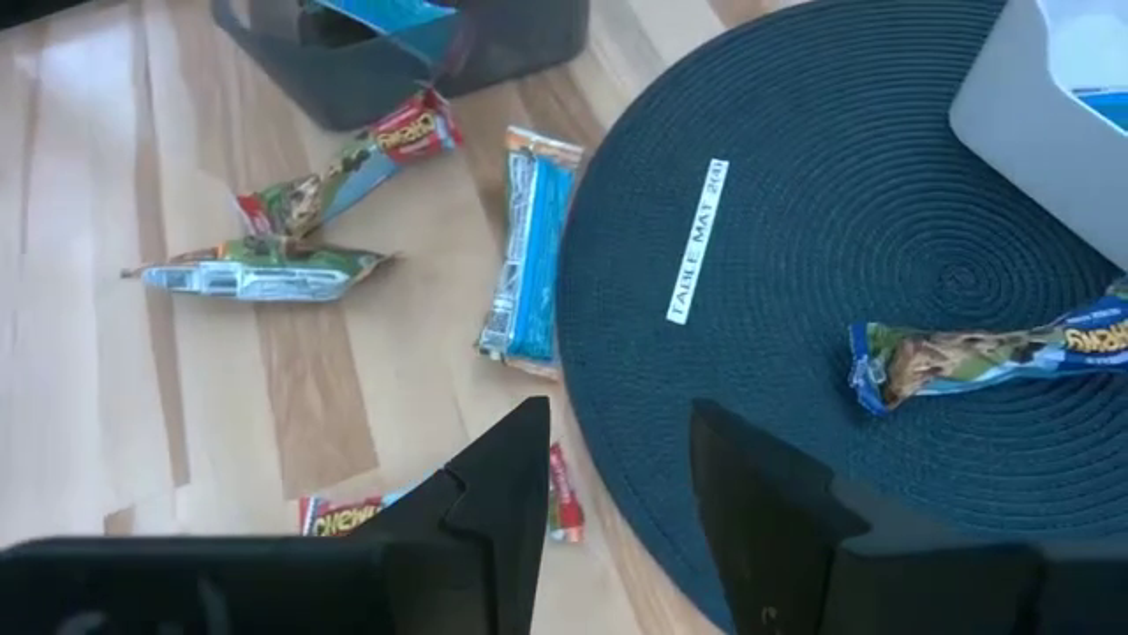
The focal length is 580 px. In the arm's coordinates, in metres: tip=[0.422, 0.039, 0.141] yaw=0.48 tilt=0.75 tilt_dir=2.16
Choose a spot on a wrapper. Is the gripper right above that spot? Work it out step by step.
Wrapper: pixel (259, 267)
Spot straight below the gripper: (625, 496)
Gap right in the picture ≈ -0.183 m
Gap up in the picture ≈ 0.112 m
Picture right, in the arm's axes = (cos(yaw), sin(yaw)) = (cos(0.48), sin(0.48)) = (0.887, 0.462)
Picture up, in the arm's axes = (-sin(yaw), cos(yaw)) = (-0.462, 0.887)
Move = gap right × picture right + gap up × picture up = -0.183 × (0.887, 0.462) + 0.112 × (-0.462, 0.887) = (-0.214, 0.015) m
New position = tip + move = (0.422, 0.039) + (-0.214, 0.015) = (0.208, 0.054) m
Length of the move = √((-0.214)² + 0.015²) = 0.215 m
Lined up (within 0.02 m)? 0.215 ≥ 0.02, so no
